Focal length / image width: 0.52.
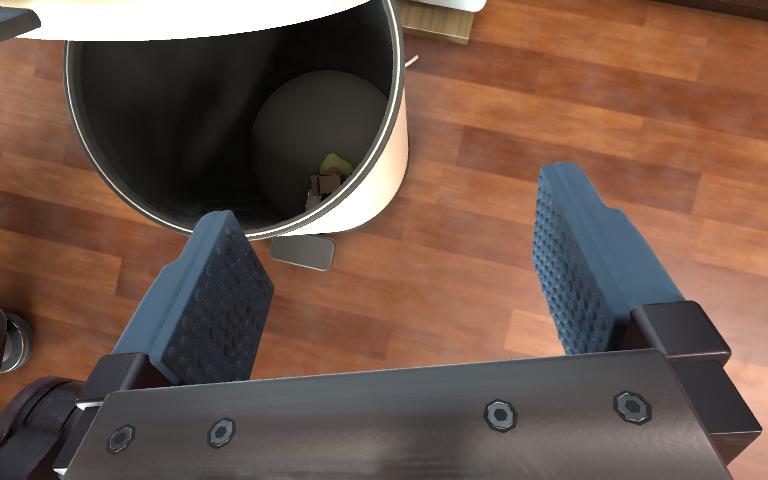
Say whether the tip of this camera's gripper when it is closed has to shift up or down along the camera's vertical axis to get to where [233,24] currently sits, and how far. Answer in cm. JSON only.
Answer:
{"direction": "up", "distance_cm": 6.6}

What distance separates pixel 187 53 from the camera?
1.352 ft

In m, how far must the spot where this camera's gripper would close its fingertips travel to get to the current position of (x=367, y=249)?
0.501

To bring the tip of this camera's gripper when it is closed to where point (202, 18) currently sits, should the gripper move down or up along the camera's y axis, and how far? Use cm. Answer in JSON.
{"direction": "up", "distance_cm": 6.5}

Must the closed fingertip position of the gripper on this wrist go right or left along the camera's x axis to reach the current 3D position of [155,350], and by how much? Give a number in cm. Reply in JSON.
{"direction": "left", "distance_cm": 5.1}

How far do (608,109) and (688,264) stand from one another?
25.6 centimetres

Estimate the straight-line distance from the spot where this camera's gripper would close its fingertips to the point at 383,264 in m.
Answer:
0.500

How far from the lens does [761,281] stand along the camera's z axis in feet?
1.939

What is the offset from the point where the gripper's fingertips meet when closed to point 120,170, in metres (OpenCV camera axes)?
(-0.203, -0.052, 0.180)

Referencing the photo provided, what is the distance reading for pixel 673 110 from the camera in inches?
23.29

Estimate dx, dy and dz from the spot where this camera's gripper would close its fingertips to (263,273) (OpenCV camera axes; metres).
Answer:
(-0.043, 0.013, 0.009)

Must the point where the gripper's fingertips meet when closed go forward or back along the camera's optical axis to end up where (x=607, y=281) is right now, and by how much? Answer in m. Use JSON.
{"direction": "back", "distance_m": 0.051}

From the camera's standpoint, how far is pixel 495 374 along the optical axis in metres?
0.063

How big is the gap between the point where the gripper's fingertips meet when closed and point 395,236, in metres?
0.496

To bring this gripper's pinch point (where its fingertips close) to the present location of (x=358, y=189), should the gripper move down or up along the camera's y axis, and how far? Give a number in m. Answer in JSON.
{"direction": "up", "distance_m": 0.037}

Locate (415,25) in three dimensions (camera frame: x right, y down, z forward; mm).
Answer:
(46, -314, 595)

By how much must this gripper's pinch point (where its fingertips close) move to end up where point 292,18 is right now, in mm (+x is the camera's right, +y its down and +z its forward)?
(-32, -73, 5)

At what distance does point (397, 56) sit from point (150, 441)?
0.876 feet

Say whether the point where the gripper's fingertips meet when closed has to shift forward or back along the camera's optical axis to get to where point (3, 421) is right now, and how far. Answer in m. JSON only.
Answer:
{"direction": "forward", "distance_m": 0.201}

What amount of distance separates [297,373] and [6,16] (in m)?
0.605
